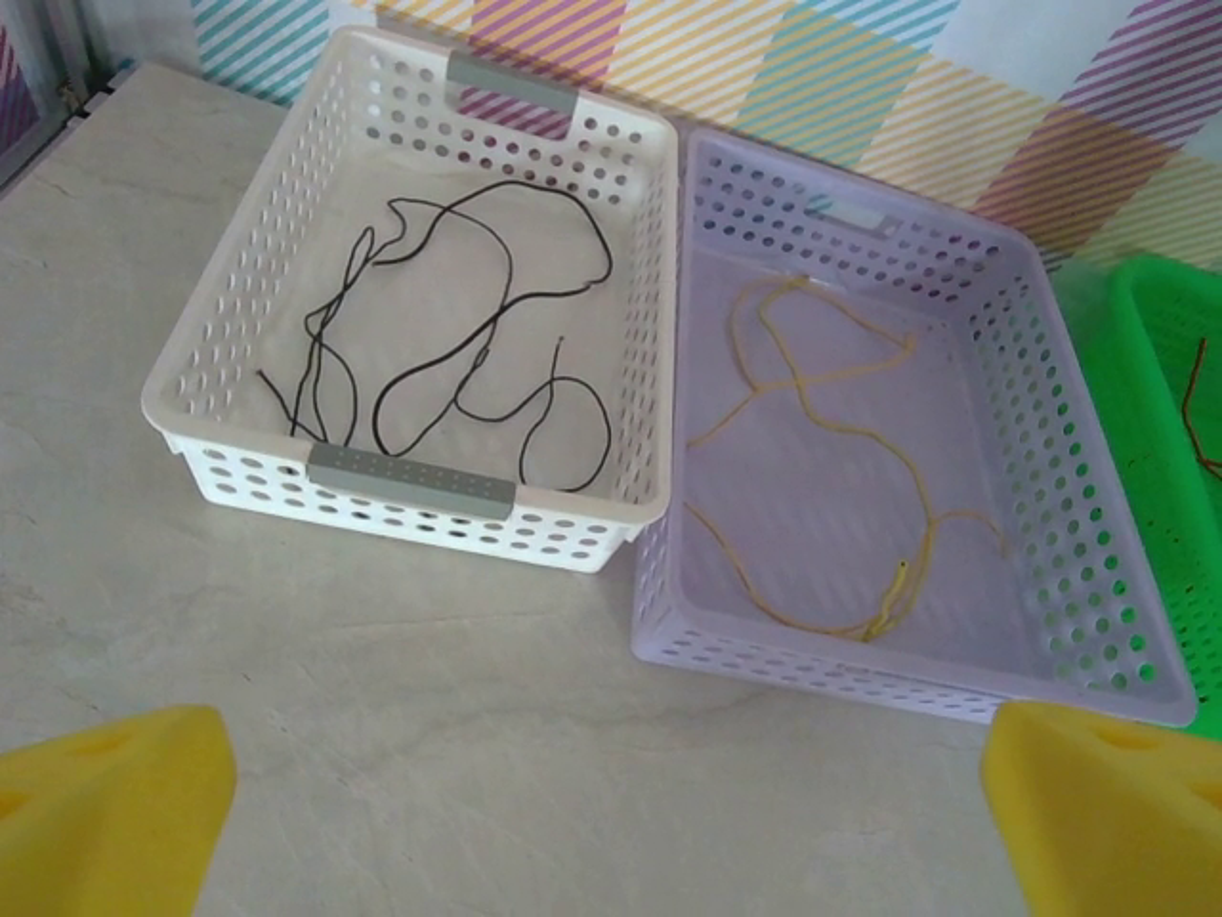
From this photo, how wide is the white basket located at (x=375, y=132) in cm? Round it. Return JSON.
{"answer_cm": 21}
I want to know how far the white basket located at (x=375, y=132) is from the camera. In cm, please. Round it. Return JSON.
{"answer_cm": 48}
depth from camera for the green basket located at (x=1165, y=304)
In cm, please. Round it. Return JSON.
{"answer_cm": 52}
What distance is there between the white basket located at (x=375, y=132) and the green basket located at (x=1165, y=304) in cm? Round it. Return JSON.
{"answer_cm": 55}
